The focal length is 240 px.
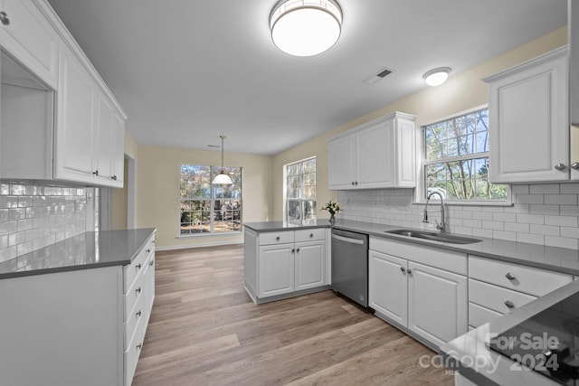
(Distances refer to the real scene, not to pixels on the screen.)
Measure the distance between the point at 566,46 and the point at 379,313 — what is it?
252cm

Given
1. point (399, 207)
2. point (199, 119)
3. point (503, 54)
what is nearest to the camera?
point (503, 54)

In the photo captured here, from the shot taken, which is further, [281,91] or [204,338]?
[281,91]

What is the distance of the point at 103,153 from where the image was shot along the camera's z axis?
2090 millimetres

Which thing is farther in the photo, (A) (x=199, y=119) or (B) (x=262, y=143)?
(B) (x=262, y=143)

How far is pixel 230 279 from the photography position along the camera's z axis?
12.0ft

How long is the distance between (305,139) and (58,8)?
405 cm

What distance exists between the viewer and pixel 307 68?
2.30 metres

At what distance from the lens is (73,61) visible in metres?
1.55

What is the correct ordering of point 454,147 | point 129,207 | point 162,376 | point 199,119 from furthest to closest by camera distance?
point 129,207
point 199,119
point 454,147
point 162,376

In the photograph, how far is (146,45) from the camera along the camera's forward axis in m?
1.95

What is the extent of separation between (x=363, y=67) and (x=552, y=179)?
1.68 metres

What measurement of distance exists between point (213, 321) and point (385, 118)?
2952 mm

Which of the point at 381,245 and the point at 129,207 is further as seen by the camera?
the point at 129,207

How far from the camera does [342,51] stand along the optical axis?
204 cm

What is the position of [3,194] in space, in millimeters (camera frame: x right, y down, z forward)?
(-1770, 11, 1479)

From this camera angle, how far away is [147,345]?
6.76ft

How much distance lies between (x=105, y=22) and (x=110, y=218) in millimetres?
3925

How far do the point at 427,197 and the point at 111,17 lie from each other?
10.8 feet

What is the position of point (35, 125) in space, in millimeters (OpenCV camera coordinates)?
(-1416, -379, 1335)

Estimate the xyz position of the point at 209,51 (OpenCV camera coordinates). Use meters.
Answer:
(-0.69, -1.21, 2.05)

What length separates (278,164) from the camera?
21.8 ft

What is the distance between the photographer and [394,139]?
2.75 m
